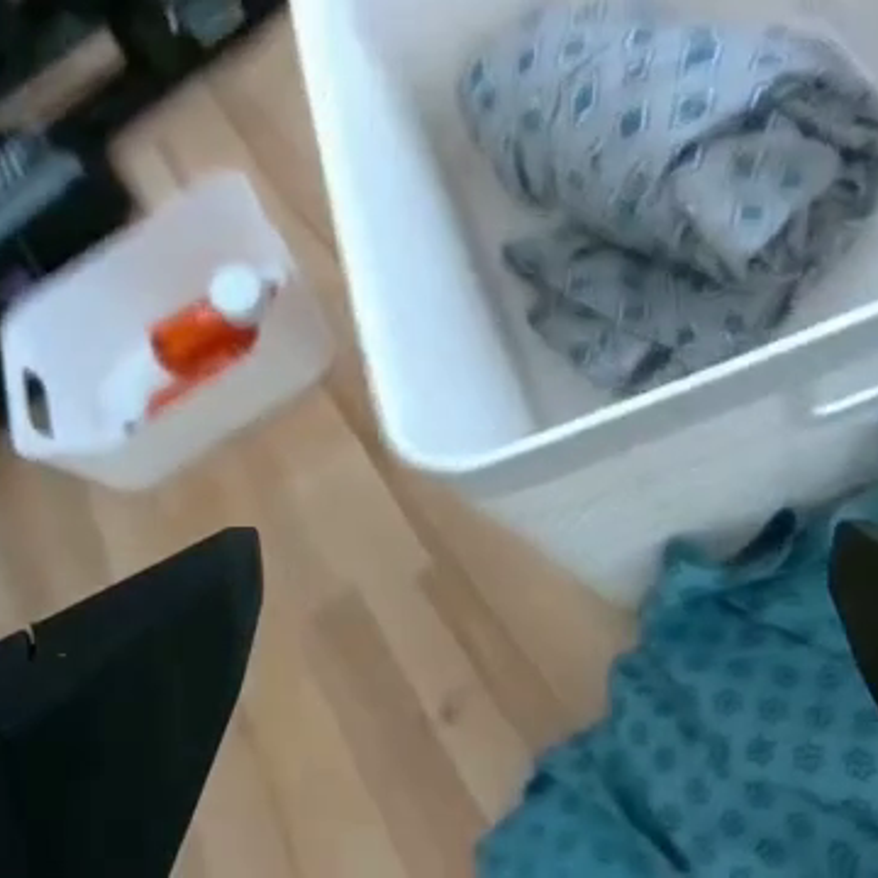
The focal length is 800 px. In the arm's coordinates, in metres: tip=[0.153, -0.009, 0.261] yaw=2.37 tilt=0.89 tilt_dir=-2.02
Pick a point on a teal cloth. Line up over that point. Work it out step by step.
Teal cloth: pixel (788, 688)
Going straight down, the gripper lands at: (729, 738)
Error right in the picture ~ 0.021 m
Error up in the picture ~ 0.015 m
Picture right, in the arm's axes = (cos(yaw), sin(yaw)) = (cos(2.37), sin(2.37)) = (-0.717, 0.697)
Picture up, in the arm's axes = (-sin(yaw), cos(yaw)) = (-0.697, -0.717)
Move = error right * picture right + error up * picture up = 0.021 * (-0.717, 0.697) + 0.015 * (-0.697, -0.717) = (-0.026, 0.004) m
Target = tip + move = (0.153, -0.009) + (-0.026, 0.004) = (0.127, -0.005) m
Length of the move = sqrt((-0.026)**2 + 0.004**2) = 0.026 m
Already lined up (within 0.02 m)? 0.026 >= 0.02, so no
